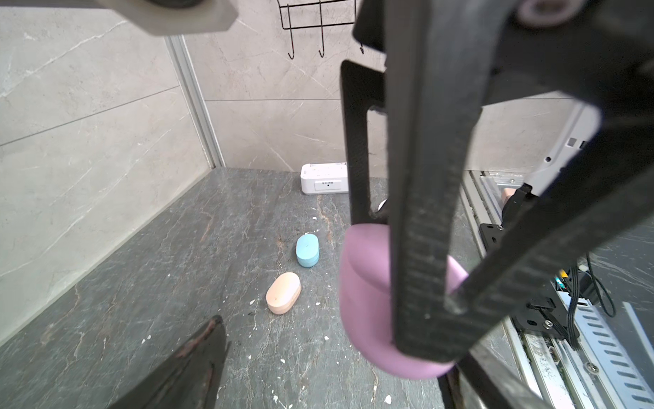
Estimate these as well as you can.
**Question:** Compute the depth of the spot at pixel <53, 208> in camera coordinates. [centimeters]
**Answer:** The distance from the camera to the spot at pixel <53, 208> is 42.7 cm.

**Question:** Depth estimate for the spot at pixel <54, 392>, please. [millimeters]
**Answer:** Measured from the camera, the spot at pixel <54, 392> is 305 mm away.

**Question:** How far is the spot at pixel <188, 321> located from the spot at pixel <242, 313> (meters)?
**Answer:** The actual distance between the spot at pixel <188, 321> and the spot at pixel <242, 313> is close to 0.080 m.

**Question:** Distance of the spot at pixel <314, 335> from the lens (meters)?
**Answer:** The depth of the spot at pixel <314, 335> is 0.336 m.

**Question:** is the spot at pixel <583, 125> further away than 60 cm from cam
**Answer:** Nope

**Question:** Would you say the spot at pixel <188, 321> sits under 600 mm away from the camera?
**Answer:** Yep

